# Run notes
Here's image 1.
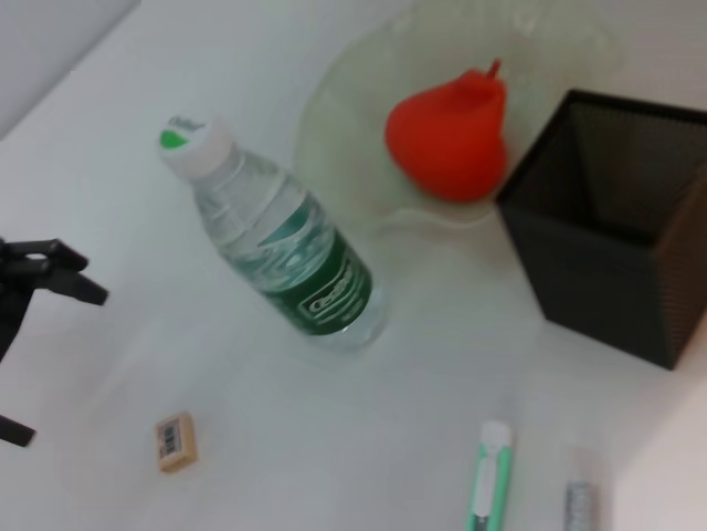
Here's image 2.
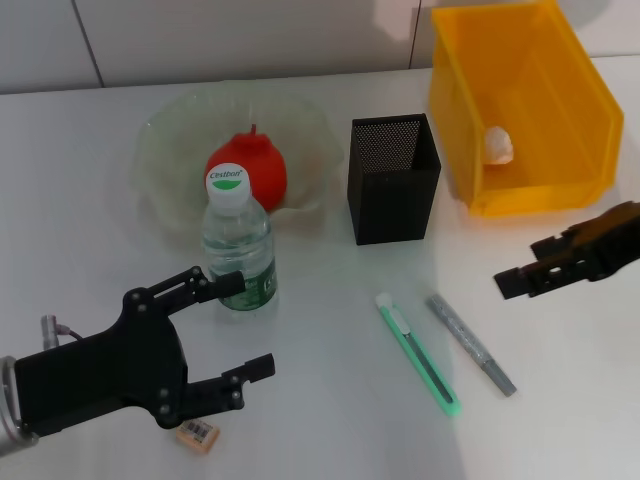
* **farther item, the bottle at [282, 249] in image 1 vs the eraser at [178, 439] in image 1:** eraser
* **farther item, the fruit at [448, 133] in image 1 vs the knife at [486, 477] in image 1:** fruit
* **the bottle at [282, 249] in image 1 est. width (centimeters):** 5.6
